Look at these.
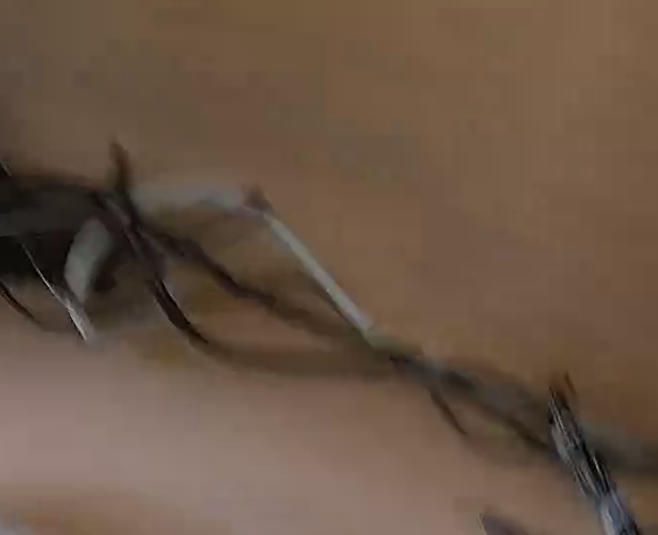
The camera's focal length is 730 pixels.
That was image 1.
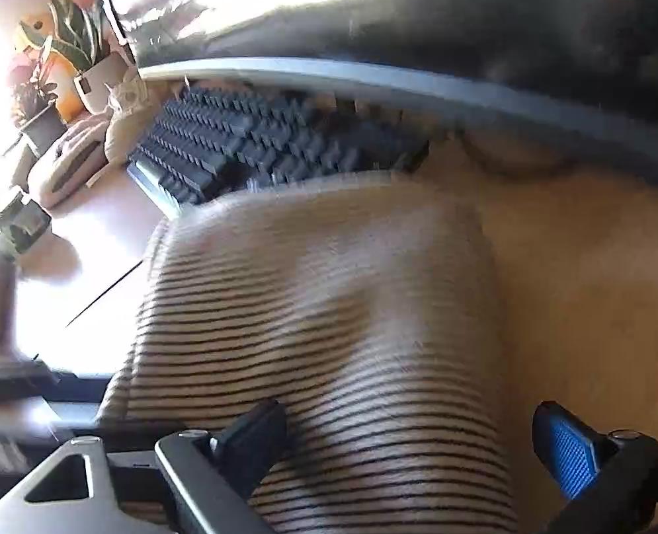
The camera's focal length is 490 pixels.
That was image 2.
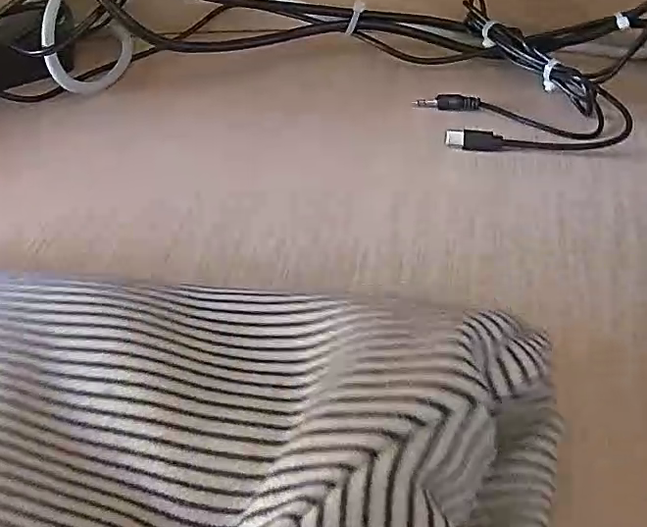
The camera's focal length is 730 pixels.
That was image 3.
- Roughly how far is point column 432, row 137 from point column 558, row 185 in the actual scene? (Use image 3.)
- A straight line from point column 432, row 137 to point column 558, row 185 would be 2.6 inches long.
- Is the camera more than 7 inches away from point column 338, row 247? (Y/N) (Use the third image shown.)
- Y.
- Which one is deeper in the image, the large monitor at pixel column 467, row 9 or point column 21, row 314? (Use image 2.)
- Between point column 21, row 314 and the large monitor at pixel column 467, row 9, the greater distance from the camera belongs to point column 21, row 314.
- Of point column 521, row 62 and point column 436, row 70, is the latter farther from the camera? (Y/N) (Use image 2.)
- Y.
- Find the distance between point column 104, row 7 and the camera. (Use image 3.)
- Relative to the camera, point column 104, row 7 sits at a depth of 15.1 inches.
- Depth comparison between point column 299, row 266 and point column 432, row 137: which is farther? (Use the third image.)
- Seen from the camera, of point column 299, row 266 and point column 432, row 137 the further one is point column 432, row 137.
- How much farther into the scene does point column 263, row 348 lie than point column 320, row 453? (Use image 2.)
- The difference in camera distance, point column 263, row 348 minus point column 320, row 453, is 1.3 inches.
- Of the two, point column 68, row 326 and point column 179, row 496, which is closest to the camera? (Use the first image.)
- Of point column 68, row 326 and point column 179, row 496, the one in front from the camera's view is point column 179, row 496.
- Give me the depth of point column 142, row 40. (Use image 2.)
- The camera is separated from point column 142, row 40 by 20.3 inches.
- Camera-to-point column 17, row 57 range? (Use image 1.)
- In camera coordinates, point column 17, row 57 has a depth of 15.9 inches.
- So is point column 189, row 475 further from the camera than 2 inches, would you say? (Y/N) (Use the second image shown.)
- Y.
